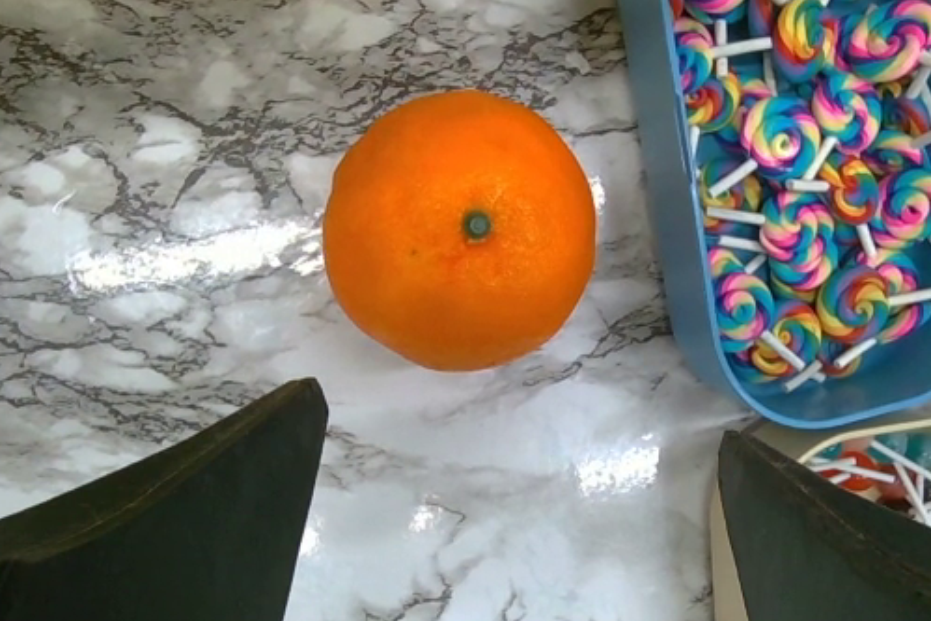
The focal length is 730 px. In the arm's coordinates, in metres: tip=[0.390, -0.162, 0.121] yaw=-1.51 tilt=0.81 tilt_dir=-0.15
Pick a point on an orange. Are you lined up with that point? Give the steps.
Orange: at (458, 220)
Where the gripper would land, going straight down: (464, 388)
Gap right in the picture ≈ -0.008 m
Gap up in the picture ≈ 0.050 m
Picture right, in the arm's axes = (cos(yaw), sin(yaw)) = (cos(-1.51), sin(-1.51)) = (0.061, -0.998)
Picture up, in the arm's axes = (-sin(yaw), cos(yaw)) = (0.998, 0.061)
Move = gap right · picture right + gap up · picture up = -0.008 · (0.061, -0.998) + 0.050 · (0.998, 0.061) = (0.049, 0.011) m
Target = tip + move = (0.390, -0.162) + (0.049, 0.011) = (0.439, -0.151) m
Length of the move = √(0.049² + 0.011²) = 0.050 m
Lined up (within 0.02 m)? 0.050 ≥ 0.02, so no
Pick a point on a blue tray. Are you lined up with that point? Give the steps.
Blue tray: at (902, 373)
Where the gripper would land, going straight down: (464, 388)
Gap right in the picture ≈ 0.147 m
Gap up in the picture ≈ 0.003 m
Picture right, in the arm's axes = (cos(yaw), sin(yaw)) = (cos(-1.51), sin(-1.51)) = (0.061, -0.998)
Picture up, in the arm's axes = (-sin(yaw), cos(yaw)) = (0.998, 0.061)
Move = gap right · picture right + gap up · picture up = 0.147 · (0.061, -0.998) + 0.003 · (0.998, 0.061) = (0.012, -0.147) m
Target = tip + move = (0.390, -0.162) + (0.012, -0.147) = (0.402, -0.309) m
Length of the move = √(0.012² + (-0.147)²) = 0.147 m
Lined up (within 0.02 m)? 0.147 ≥ 0.02, so no
